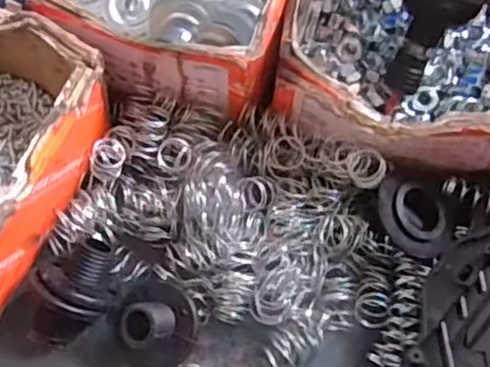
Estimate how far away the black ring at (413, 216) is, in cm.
34.2
